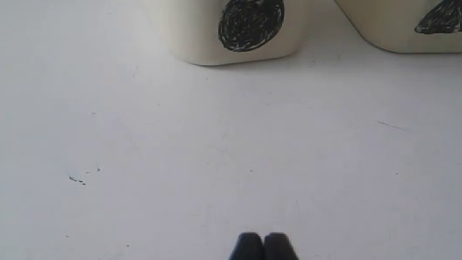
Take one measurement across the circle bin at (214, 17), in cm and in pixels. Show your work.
Actual size: about 18.5 cm
Edges: (147, 11), (310, 11)
Apparent size = 310 - 147 = 163 px
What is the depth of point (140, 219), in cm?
31.0
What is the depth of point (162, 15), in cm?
46.4
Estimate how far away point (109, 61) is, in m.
0.464
